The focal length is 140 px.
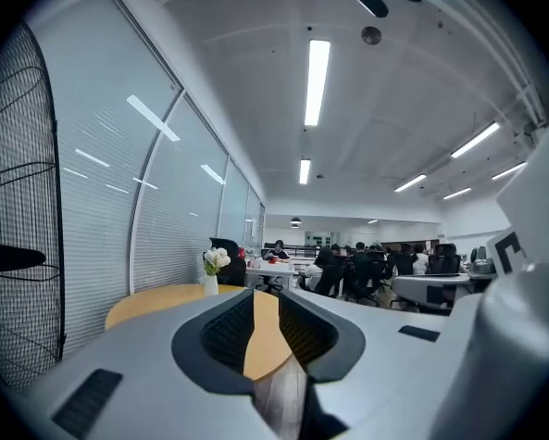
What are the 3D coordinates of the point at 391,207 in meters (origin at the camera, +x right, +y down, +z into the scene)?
(4.432, -0.498, 4.436)

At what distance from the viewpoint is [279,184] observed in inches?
195.89

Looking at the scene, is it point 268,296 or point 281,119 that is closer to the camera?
point 268,296

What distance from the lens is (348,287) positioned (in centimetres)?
254.1

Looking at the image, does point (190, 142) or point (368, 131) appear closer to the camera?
point (190, 142)

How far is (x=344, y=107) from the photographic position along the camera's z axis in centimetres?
218.6

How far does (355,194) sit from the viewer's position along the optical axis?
4.636 metres

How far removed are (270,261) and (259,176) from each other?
2398mm

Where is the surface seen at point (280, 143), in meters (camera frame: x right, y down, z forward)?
(0.146, -1.955, 3.294)

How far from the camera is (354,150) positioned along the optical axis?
337.8 cm

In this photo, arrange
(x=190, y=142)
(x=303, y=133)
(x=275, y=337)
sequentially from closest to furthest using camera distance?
(x=275, y=337), (x=190, y=142), (x=303, y=133)

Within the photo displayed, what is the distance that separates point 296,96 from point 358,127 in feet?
5.349

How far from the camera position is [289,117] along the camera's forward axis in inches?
99.12

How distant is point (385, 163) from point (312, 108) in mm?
3800

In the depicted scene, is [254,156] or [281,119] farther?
[254,156]

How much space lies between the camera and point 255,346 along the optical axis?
0.416 m

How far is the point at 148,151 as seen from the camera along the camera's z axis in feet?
2.296

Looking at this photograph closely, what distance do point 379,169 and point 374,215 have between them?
1.663m

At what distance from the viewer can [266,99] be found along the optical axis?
2.081 metres

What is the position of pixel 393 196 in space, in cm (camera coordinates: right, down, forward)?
(454.2, -89.3, 442.0)

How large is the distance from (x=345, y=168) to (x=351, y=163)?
29.5 centimetres

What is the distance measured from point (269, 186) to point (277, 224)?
1591 millimetres

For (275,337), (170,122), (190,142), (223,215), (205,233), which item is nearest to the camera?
(275,337)
